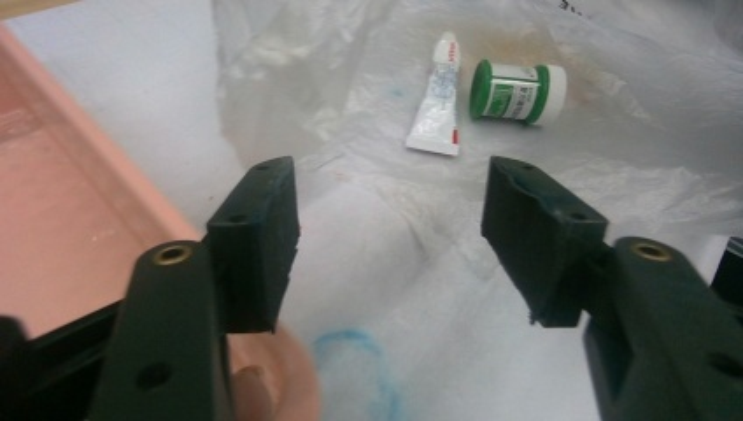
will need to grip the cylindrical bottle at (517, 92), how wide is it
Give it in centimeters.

3.3 centimeters wide.

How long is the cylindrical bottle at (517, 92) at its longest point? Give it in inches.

Roughly 2.4 inches.

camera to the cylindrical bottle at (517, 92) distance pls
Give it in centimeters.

I'd estimate 25.1 centimeters.

